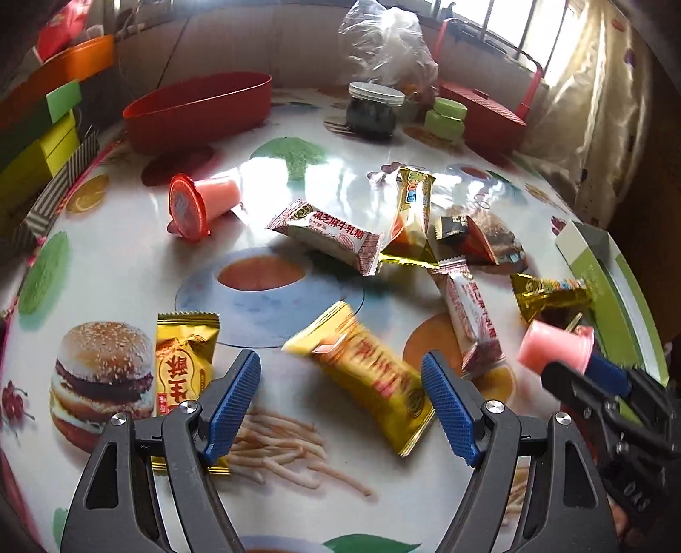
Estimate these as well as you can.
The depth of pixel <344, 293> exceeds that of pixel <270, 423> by 45 mm.
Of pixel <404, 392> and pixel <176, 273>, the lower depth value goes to pixel <404, 392>.
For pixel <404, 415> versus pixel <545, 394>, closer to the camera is pixel <404, 415>.
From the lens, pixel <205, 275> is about 147 mm away.
